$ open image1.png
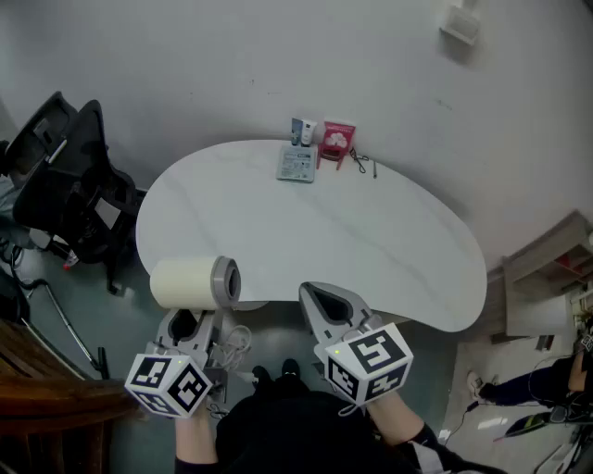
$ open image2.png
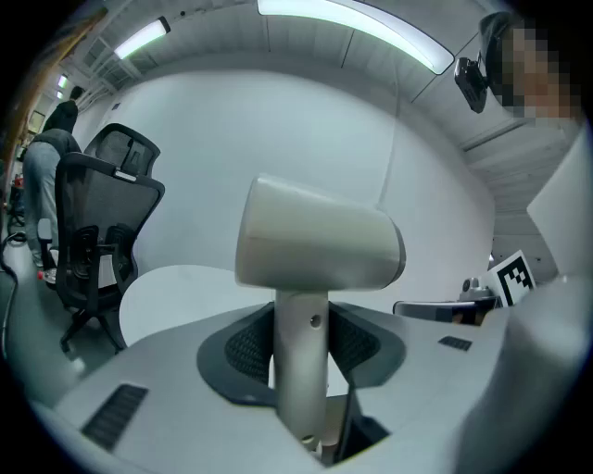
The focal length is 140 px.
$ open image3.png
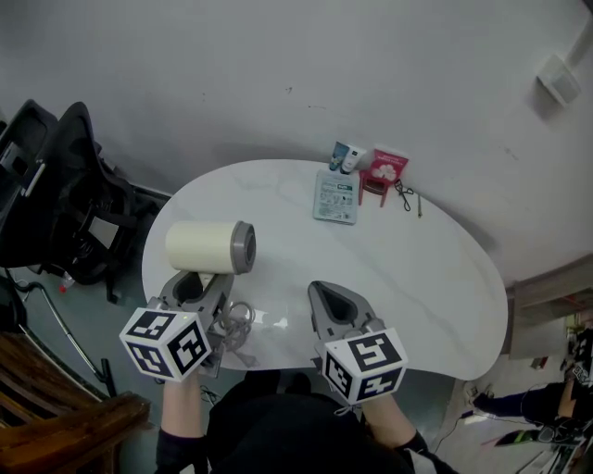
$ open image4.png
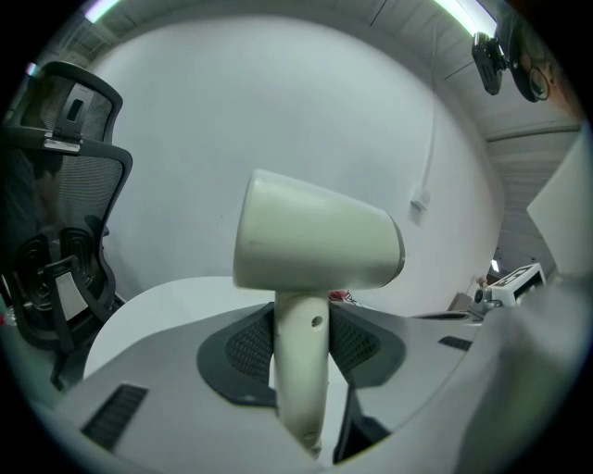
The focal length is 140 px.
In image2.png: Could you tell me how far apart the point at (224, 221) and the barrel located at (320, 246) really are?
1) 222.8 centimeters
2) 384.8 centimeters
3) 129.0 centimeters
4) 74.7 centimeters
4
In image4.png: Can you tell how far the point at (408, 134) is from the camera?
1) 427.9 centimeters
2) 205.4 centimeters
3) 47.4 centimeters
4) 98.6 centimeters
3
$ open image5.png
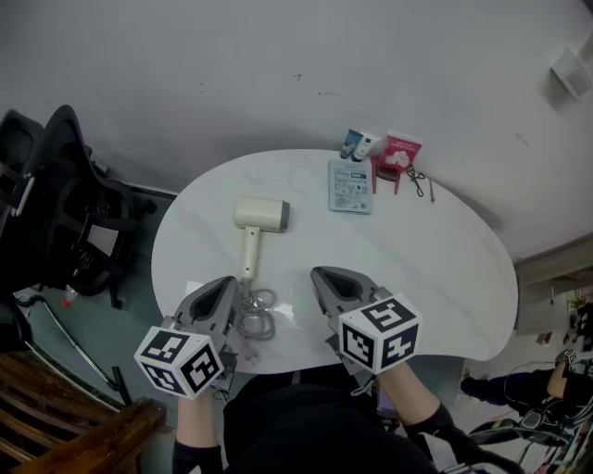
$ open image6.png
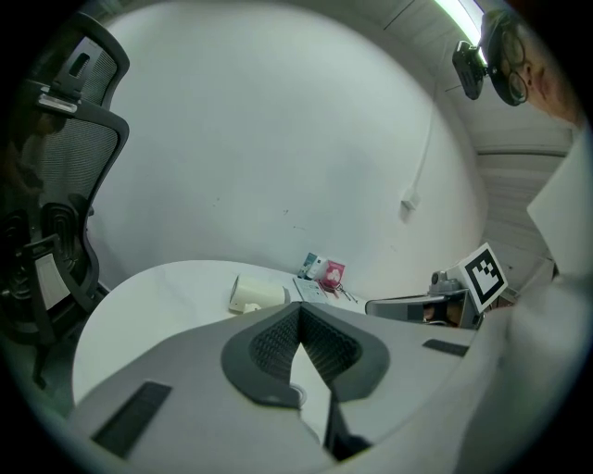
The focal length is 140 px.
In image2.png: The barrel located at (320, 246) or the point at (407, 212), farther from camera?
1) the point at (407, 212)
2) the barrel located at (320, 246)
1
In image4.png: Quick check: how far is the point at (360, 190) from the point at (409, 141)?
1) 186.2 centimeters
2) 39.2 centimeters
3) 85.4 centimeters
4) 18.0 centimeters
2
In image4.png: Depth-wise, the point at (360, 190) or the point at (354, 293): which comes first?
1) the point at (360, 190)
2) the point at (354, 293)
1
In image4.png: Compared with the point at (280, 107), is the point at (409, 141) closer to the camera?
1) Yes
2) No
2
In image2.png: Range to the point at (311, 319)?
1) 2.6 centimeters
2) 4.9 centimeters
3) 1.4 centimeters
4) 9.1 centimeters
4
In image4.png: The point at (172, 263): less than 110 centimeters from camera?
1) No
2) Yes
2
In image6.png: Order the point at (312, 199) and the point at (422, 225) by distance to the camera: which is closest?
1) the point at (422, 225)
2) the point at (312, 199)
2
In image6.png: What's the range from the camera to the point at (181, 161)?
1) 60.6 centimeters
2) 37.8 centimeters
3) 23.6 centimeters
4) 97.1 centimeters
2
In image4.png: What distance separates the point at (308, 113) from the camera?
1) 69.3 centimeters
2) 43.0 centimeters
2
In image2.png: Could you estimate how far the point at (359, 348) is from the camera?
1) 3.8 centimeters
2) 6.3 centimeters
2
